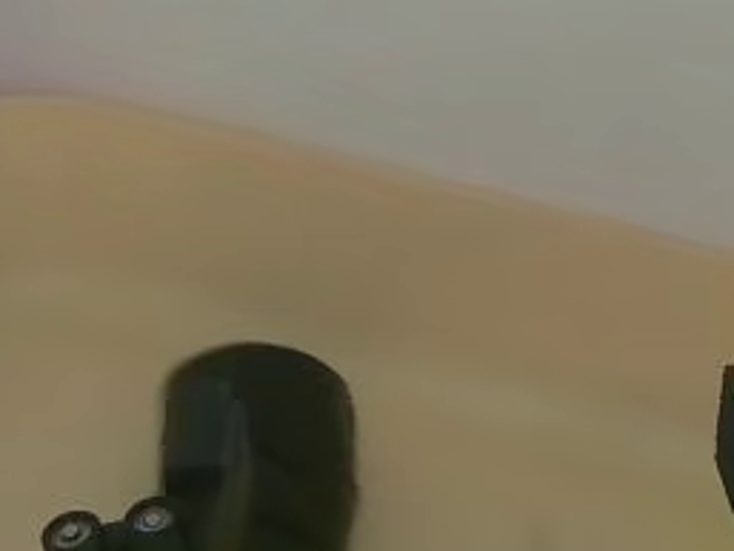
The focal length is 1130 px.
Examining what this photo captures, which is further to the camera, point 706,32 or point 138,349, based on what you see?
point 138,349

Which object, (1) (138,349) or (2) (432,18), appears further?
(1) (138,349)

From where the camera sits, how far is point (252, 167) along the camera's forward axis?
37.6cm

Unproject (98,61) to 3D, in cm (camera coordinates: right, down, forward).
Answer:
(-9.5, -7.7, 40.1)

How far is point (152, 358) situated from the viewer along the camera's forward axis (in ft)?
1.291

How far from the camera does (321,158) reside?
1.201ft

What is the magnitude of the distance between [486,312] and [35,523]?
0.153 metres

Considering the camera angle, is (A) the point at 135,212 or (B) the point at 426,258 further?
(A) the point at 135,212

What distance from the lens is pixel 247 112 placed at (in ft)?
1.282

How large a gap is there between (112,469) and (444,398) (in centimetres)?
10.9

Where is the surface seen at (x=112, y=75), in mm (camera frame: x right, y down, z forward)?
(-90, -72, 402)

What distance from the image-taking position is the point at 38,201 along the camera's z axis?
409mm

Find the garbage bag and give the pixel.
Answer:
(264, 472)

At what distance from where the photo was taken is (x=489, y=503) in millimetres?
356

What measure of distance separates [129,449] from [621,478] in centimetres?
15.6

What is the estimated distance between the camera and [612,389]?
0.373 metres

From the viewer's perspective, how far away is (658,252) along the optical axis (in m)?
0.339

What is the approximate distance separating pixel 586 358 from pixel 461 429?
4.8 cm
